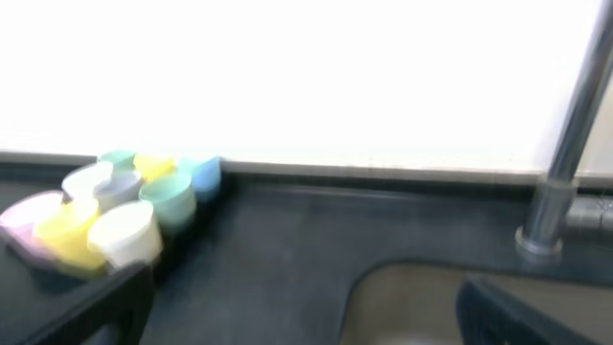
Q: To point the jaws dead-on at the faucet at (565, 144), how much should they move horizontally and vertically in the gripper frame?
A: Right: 10.7 inches and down: 2.0 inches
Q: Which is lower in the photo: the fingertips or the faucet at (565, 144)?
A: The fingertips
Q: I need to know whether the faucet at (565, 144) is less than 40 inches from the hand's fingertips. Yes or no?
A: Yes
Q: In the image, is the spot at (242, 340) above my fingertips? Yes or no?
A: No
